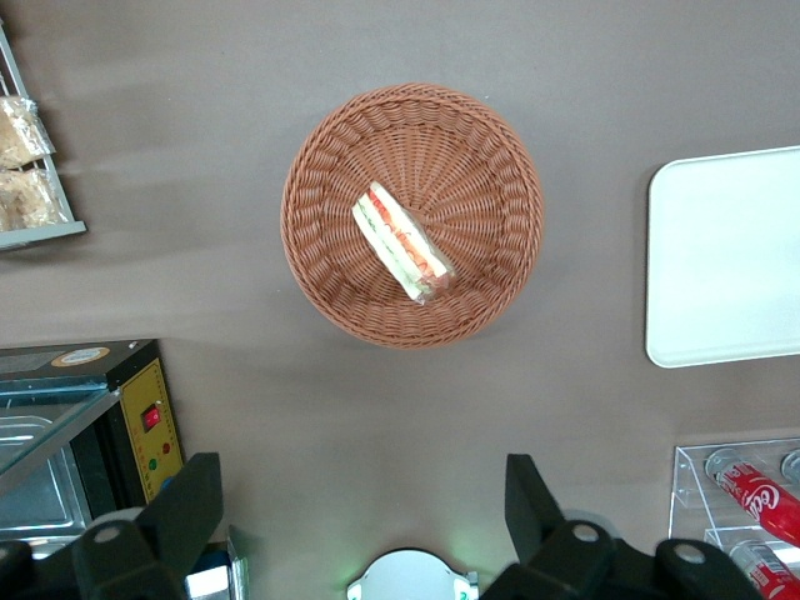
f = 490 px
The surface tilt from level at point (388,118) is 59°.
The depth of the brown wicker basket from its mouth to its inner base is 4.2 centimeters.
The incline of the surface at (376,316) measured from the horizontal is 53°.
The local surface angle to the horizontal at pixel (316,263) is 56°.
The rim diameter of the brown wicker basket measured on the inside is 27.4 centimeters.
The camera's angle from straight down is 15°.
